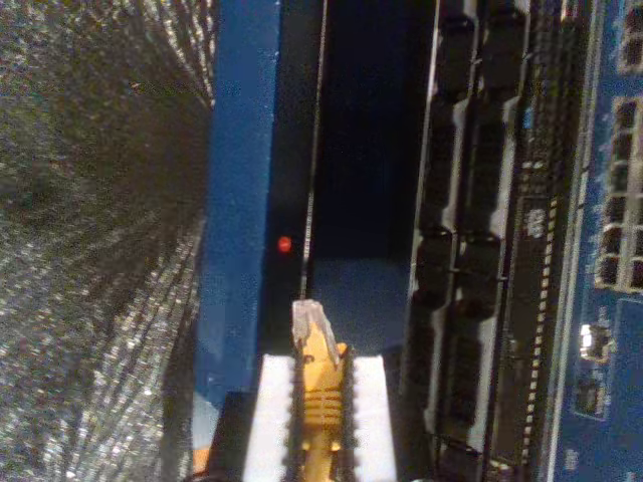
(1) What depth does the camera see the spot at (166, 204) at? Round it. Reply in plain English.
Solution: From the viewpoint of this photo, the spot at (166, 204) is 34 centimetres away.
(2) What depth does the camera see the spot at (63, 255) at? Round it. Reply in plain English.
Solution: From the viewpoint of this photo, the spot at (63, 255) is 30 centimetres away.
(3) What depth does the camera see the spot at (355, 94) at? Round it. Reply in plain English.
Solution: From the viewpoint of this photo, the spot at (355, 94) is 40 centimetres away.
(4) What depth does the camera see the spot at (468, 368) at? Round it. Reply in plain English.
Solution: From the viewpoint of this photo, the spot at (468, 368) is 33 centimetres away.
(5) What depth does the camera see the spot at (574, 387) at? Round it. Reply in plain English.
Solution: From the viewpoint of this photo, the spot at (574, 387) is 30 centimetres away.
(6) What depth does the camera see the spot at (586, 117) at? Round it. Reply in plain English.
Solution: From the viewpoint of this photo, the spot at (586, 117) is 29 centimetres away.
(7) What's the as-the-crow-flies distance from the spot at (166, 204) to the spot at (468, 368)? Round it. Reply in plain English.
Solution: The distance of the spot at (166, 204) from the spot at (468, 368) is about 19 centimetres.
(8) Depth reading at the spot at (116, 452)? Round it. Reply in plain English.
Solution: The spot at (116, 452) is at a depth of 33 centimetres.
